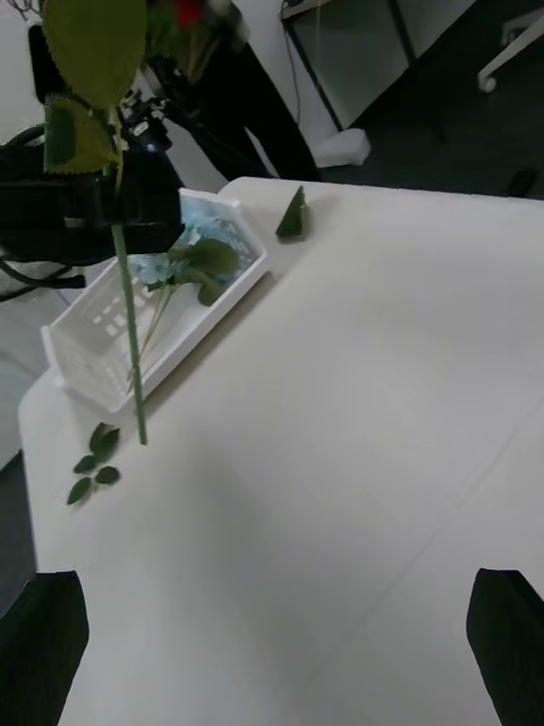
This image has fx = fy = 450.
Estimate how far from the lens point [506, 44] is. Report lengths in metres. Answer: 2.100m.
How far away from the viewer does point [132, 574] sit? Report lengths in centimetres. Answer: 48.9cm.
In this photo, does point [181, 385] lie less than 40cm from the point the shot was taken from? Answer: No.
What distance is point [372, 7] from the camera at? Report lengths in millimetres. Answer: 2308mm.
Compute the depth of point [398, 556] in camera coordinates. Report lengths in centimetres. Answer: 34.3cm.
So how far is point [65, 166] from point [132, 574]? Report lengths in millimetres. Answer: 436mm.
